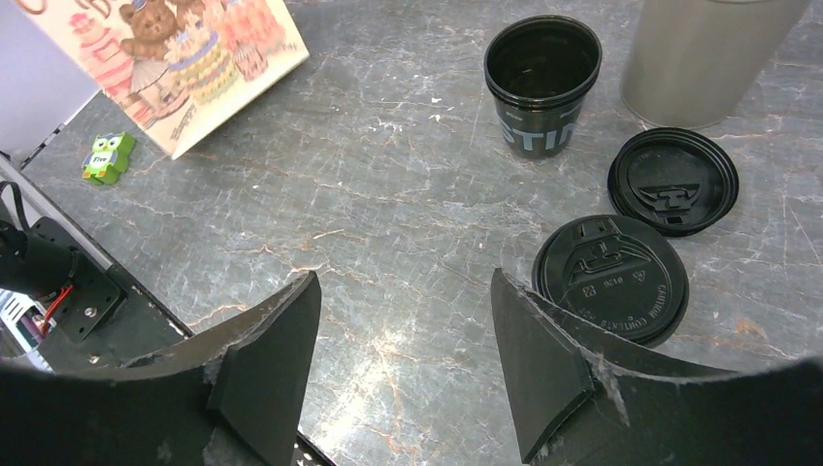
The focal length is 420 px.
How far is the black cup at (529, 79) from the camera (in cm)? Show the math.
Real size ≈ 8.5 cm
Edges: (485, 60), (582, 103)
Apparent size = √((582 - 485)² + (103 - 60)²) = 106 px
Distance = focal length × real size / apparent size = 420 × 8.5 / 106 = 33.7 cm
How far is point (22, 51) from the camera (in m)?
0.610
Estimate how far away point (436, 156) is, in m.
0.440
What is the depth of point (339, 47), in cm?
54.3
